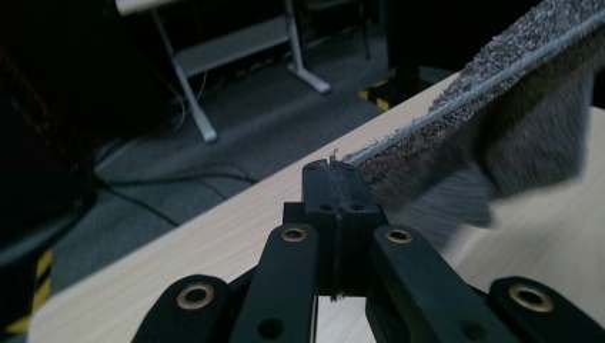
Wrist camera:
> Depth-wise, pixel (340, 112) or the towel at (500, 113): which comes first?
The towel at (500, 113).
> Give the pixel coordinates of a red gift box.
I don't see a red gift box.
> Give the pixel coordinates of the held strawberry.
I can't answer that: there isn't a held strawberry in the photo.
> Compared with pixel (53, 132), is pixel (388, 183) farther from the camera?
No.
